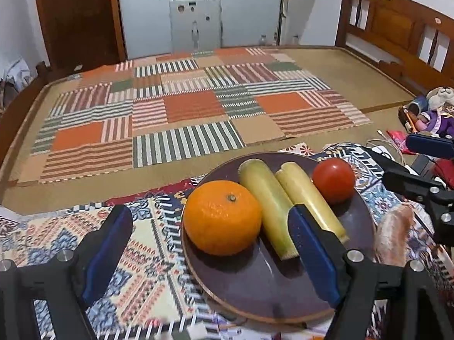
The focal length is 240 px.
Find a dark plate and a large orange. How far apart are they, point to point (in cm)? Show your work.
Dark plate: at (252, 283), depth ≈ 17.7 cm
Large orange: at (222, 215), depth ≈ 17.6 cm
Gap in the image plane ≈ 7.0 cm
Depth gap = 17.7 − 17.6 = 0.1 cm
Straight-line distance = √(gap in the image plane² + depth gap²) = √(7.0² + 0.1²) = 7.0 cm
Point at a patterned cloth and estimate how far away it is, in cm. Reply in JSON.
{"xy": [149, 111], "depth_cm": 75.7}
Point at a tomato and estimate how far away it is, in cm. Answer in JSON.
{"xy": [333, 176], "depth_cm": 21.3}
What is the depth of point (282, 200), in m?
0.203
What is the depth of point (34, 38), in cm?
184.2
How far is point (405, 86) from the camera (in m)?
0.976
